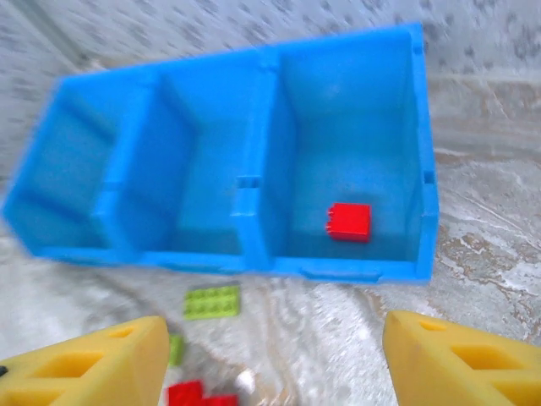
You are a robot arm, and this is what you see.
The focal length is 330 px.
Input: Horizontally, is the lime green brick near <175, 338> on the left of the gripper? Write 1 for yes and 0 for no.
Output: 1
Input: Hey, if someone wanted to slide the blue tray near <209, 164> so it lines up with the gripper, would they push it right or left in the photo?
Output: Right
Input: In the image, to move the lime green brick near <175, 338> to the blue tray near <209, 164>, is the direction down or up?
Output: Up
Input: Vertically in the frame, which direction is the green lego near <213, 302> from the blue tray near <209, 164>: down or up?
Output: Down
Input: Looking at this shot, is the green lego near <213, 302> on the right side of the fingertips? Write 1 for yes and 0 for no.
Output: 0
